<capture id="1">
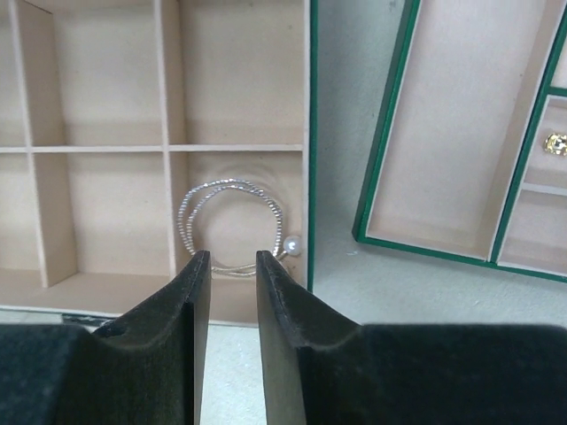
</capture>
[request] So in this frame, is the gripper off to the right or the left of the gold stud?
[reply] Left
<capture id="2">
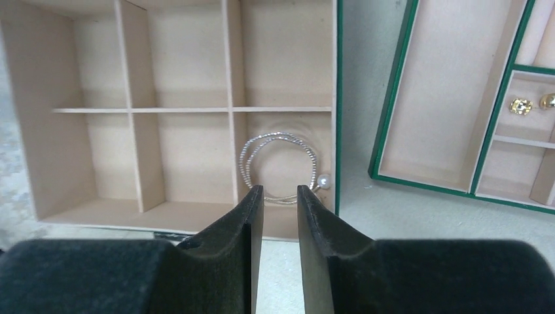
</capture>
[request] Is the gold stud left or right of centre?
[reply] Right
